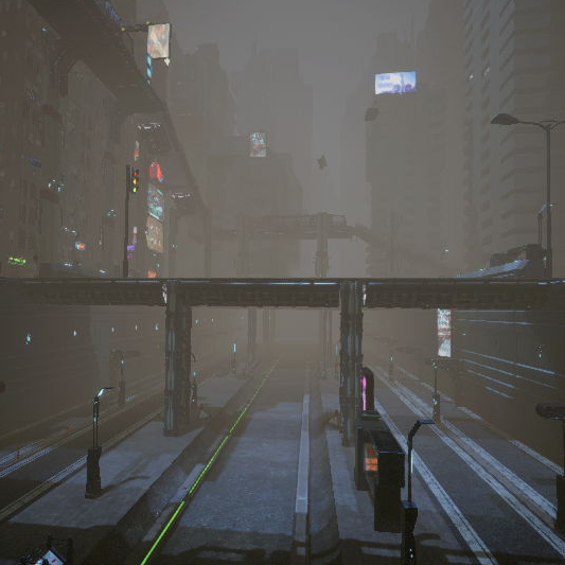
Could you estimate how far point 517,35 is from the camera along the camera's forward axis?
56130 millimetres

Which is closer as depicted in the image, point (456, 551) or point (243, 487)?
point (456, 551)

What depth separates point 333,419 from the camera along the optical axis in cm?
2869

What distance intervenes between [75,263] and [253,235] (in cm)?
4090

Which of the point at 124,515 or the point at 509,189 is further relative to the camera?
the point at 509,189

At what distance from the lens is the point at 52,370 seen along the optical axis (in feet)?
98.6

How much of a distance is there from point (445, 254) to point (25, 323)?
8128cm

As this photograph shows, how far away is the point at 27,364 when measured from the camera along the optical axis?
27.0 m

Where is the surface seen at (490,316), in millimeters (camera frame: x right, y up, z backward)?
(18449, -3133, -30843)

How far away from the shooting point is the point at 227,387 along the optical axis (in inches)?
1655

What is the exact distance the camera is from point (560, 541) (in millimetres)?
14477

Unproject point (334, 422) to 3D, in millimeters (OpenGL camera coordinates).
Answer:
(4363, -11975, -28372)

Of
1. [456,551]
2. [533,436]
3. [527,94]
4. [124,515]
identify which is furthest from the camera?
[527,94]

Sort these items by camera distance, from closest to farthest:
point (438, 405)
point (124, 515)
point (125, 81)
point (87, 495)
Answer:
point (124, 515), point (87, 495), point (438, 405), point (125, 81)

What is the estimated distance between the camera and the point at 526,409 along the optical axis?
82.9ft

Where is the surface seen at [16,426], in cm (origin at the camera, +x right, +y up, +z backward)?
(-2152, -1168, -2593)

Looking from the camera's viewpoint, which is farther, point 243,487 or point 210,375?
point 210,375

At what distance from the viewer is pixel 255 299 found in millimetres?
24970

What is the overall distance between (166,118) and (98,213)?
18731mm

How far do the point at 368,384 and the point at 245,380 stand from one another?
29.4 meters

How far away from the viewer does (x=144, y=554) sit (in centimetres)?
1315

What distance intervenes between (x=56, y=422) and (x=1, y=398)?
16.1 ft

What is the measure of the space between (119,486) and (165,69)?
291ft
